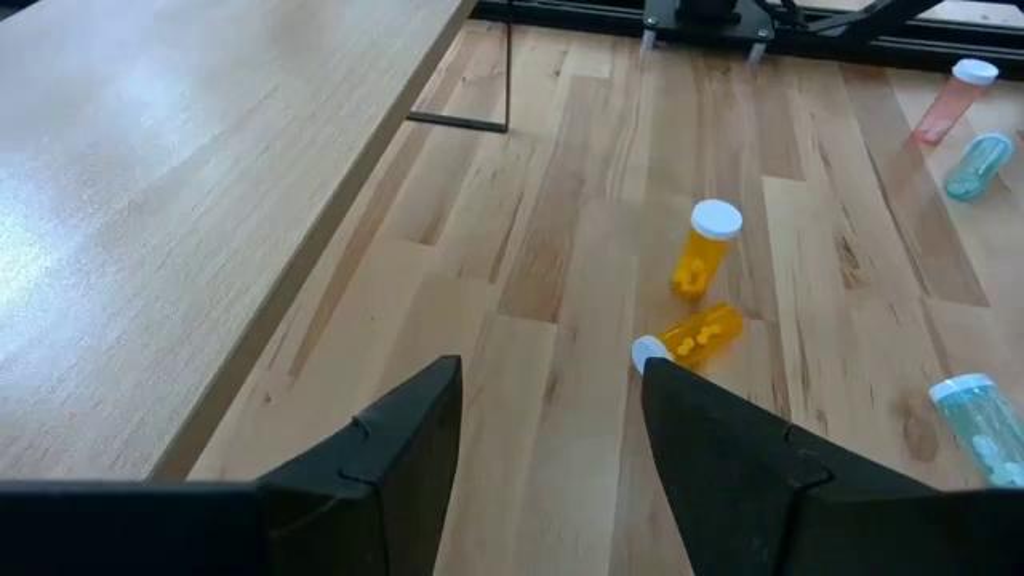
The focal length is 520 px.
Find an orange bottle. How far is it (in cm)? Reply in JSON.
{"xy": [716, 218], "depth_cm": 28.7}
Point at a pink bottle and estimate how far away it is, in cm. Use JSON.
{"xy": [976, 72], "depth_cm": 39.2}
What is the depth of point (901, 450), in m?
0.268
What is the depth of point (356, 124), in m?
0.191
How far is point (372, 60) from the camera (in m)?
0.221
